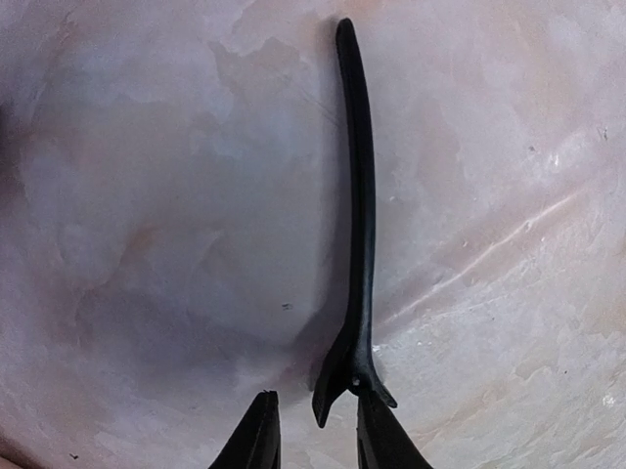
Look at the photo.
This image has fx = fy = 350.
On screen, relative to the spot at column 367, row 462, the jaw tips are higher.
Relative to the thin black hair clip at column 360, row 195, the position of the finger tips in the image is lower.
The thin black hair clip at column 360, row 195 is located 2.5 inches from the end effector's fingertips.
